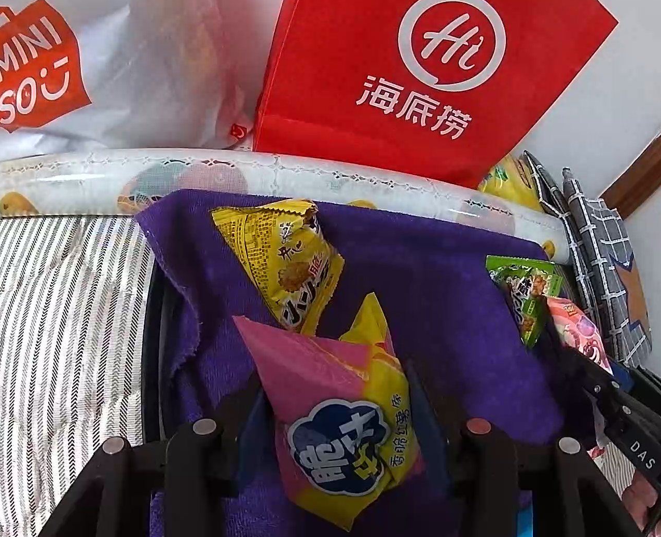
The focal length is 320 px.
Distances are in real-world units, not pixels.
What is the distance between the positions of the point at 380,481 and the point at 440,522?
0.281ft

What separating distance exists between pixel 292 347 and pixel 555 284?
0.222 m

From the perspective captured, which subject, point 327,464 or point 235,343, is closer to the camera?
point 327,464

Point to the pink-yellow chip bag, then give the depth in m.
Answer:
[341, 422], 0.088 m

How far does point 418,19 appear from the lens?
0.156m

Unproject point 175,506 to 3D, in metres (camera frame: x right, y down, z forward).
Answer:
(-0.031, 0.046, 0.044)

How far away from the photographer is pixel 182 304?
142 millimetres

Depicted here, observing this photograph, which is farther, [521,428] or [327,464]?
[521,428]

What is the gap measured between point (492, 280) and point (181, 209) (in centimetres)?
24.6

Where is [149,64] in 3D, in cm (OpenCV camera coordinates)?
(-10.5, -11.9, 13.4)

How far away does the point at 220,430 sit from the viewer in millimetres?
69

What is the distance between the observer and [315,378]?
0.091 metres

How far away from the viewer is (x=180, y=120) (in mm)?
182

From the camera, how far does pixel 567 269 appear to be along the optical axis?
0.343 m

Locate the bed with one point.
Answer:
(35, 318)

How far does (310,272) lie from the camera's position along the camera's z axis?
159mm

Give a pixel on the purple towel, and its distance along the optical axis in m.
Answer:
(450, 297), 0.230 m

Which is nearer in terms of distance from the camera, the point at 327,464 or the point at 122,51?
the point at 327,464

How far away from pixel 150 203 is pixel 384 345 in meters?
0.153

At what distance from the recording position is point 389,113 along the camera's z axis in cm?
22.1
